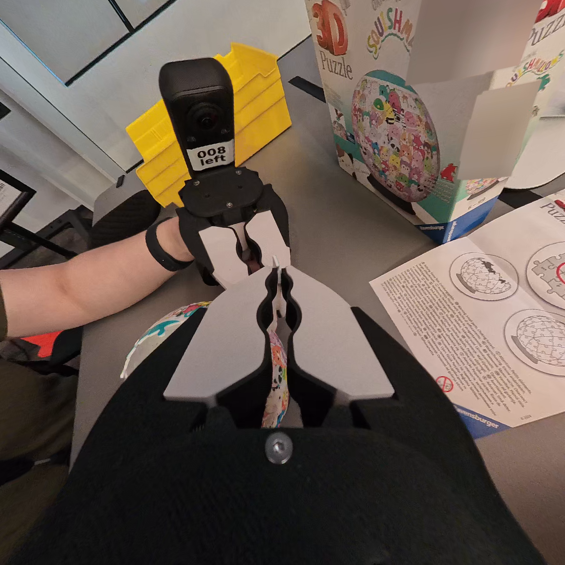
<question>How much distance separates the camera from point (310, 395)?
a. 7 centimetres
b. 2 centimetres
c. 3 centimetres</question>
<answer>a. 7 centimetres</answer>
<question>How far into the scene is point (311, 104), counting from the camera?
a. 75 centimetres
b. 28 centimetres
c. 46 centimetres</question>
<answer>c. 46 centimetres</answer>
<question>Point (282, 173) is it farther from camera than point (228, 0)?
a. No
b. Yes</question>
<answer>a. No</answer>
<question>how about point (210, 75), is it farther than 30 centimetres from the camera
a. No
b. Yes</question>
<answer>a. No</answer>
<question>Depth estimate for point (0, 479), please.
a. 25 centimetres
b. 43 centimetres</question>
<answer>a. 25 centimetres</answer>
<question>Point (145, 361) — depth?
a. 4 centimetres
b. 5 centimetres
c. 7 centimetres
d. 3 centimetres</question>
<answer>c. 7 centimetres</answer>
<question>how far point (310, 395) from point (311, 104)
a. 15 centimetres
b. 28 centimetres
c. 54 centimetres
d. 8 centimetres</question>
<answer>c. 54 centimetres</answer>
